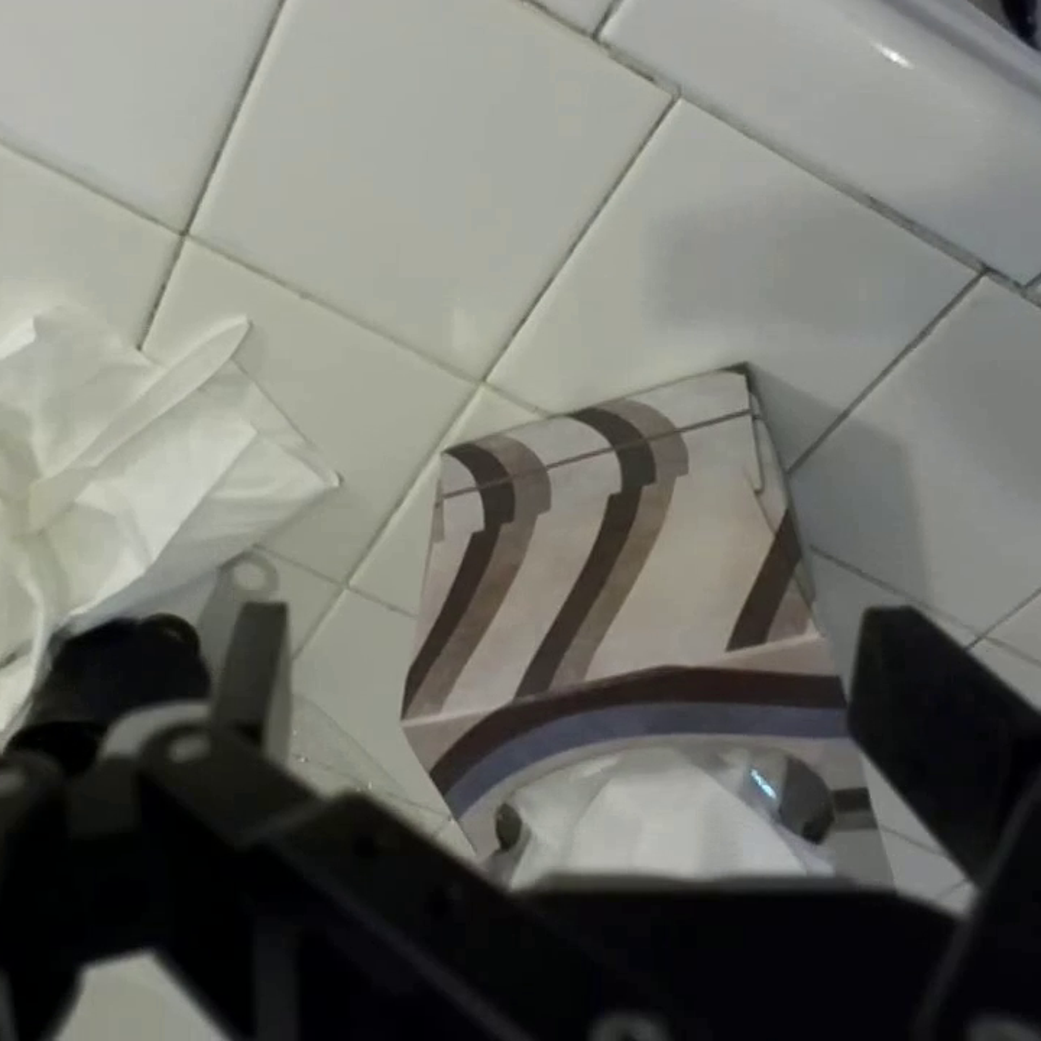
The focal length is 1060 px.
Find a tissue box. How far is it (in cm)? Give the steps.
Pixel: (620, 633)
Endpoints: (407, 737), (815, 622)
Apparent span = √((815 - 407)² + (737 - 622)²) = 424 px
Actual span ≈ 10.7 cm
Depth = focal length × actual span / apparent span = 1060 × 10.7 / 424 = 26.8 cm
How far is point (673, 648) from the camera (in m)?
0.264
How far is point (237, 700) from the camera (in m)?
0.128
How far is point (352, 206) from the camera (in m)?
0.335
